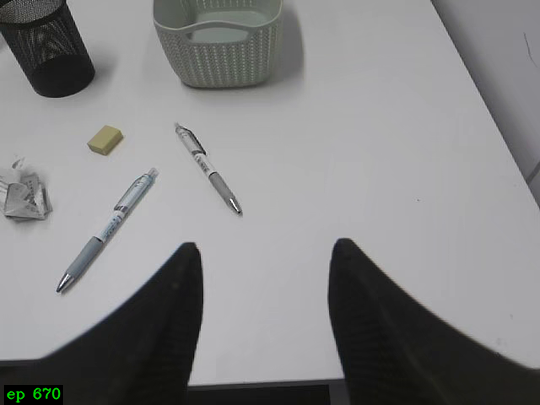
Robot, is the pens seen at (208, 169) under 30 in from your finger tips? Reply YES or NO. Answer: YES
